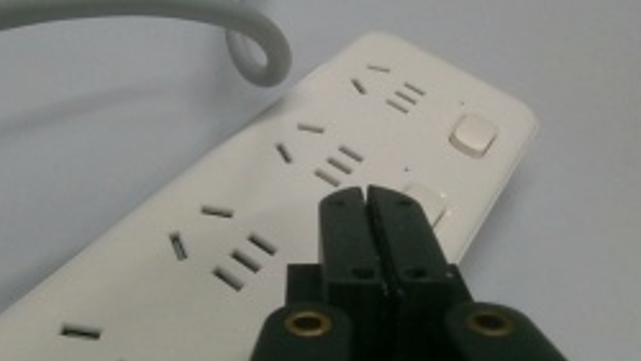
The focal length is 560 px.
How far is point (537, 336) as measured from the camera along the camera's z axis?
0.069 meters

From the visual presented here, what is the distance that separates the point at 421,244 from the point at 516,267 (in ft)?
0.354

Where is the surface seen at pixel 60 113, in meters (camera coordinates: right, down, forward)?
(-0.088, -0.022, 0.187)

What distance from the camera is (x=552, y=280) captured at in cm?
18.1

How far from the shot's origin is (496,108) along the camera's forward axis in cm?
18.9

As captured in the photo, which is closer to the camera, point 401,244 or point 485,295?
point 401,244

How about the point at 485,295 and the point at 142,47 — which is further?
the point at 142,47

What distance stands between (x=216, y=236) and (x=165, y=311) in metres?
0.023

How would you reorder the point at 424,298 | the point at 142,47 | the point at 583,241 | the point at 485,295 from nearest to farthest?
the point at 424,298
the point at 485,295
the point at 583,241
the point at 142,47

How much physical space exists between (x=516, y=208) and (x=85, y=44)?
0.567ft

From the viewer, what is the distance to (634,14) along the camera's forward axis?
1.082ft

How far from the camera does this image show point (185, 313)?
0.116 metres

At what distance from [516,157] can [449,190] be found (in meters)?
0.032

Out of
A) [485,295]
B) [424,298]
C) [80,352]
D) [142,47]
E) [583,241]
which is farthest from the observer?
[142,47]

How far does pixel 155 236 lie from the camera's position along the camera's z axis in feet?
0.419

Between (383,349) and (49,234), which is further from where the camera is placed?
(49,234)

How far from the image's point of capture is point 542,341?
0.222 ft

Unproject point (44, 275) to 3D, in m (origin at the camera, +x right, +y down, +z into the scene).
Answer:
(-0.074, 0.026, 0.147)

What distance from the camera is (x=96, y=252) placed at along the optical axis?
122mm

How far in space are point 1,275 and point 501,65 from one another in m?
0.221

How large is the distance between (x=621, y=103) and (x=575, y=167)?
0.205ft

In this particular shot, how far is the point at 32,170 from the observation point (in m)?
0.169

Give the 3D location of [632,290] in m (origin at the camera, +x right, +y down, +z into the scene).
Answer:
(0.103, 0.037, 0.185)
